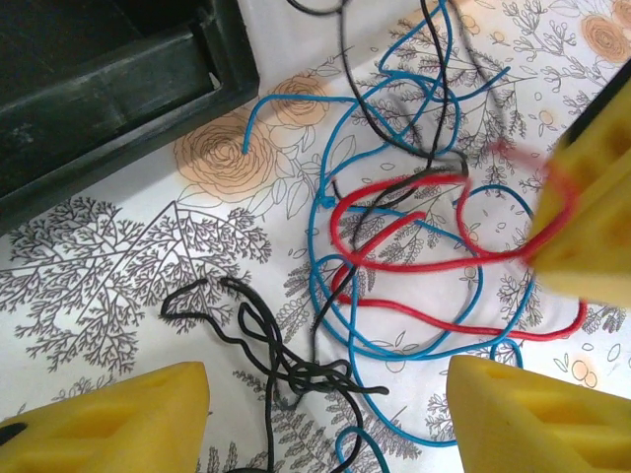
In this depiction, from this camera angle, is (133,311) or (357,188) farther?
(357,188)

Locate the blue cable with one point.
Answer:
[323, 168]

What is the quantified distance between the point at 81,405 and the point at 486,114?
8.03 inches

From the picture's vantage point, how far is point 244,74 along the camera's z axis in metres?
0.118

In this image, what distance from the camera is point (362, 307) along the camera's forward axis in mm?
146

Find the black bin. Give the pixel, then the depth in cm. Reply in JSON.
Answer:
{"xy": [108, 80], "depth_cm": 10.0}

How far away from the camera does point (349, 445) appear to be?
5.12 inches

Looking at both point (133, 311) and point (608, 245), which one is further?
point (133, 311)

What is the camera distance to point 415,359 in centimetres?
14.5

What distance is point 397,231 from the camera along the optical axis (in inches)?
6.33

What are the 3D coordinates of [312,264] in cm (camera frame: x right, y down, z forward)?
(-0.3, 1.0, 14.6)

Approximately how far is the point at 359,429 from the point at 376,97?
0.141 meters

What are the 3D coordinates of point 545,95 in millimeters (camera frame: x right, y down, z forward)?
(127, -80, 214)

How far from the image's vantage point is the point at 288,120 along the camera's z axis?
0.162 m

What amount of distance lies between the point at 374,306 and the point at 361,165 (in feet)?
0.199

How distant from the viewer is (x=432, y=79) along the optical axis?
0.632 ft

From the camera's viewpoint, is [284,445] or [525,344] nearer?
[284,445]

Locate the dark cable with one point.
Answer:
[261,330]

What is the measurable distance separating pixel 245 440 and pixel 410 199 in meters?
0.113

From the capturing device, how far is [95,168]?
4.16 inches
